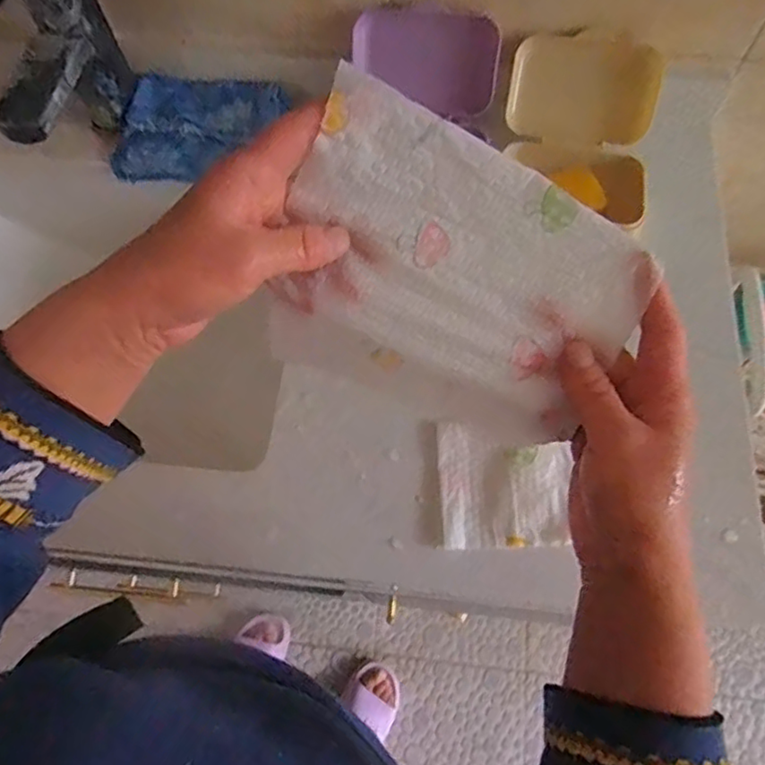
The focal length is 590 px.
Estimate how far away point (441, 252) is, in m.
0.296
